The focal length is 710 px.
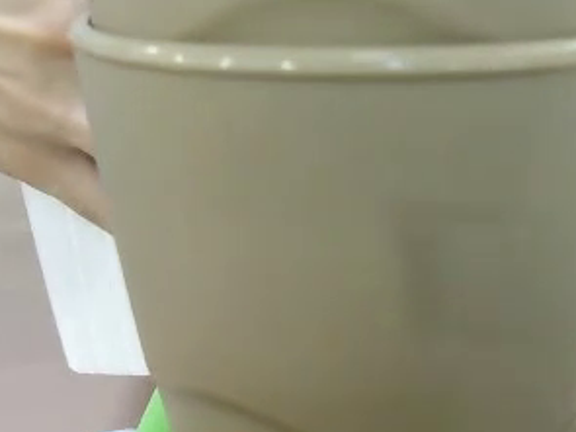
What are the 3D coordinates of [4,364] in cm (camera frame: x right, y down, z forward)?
(-21.0, 11.3, 49.3)

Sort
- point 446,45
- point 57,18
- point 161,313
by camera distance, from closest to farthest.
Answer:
point 446,45 → point 161,313 → point 57,18

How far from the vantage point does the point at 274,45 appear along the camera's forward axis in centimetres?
6.1

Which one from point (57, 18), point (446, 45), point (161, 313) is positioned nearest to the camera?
point (446, 45)

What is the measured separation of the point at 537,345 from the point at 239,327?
3.3cm

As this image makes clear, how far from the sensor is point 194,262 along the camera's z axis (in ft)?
0.247

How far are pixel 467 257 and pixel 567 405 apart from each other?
3.1 cm

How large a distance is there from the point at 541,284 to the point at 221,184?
1.36 inches

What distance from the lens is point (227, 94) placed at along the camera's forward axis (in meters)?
0.063

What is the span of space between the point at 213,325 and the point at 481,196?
0.107 ft

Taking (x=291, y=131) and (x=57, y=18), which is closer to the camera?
(x=291, y=131)

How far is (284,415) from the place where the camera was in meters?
0.081

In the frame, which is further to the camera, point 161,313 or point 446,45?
point 161,313

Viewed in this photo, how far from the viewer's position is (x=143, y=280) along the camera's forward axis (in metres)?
0.083

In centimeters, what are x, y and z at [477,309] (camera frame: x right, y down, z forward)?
(1.9, 1.0, 7.0)

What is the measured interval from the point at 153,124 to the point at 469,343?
1.56 inches

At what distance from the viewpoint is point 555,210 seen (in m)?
0.066

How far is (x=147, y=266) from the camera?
8.1 cm

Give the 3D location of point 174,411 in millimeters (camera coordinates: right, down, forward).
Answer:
(-15, 27, 93)

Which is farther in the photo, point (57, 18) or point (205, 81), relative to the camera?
point (57, 18)

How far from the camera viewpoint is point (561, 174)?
0.065 m

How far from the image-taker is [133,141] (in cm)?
7.3

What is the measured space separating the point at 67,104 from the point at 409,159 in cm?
15.9
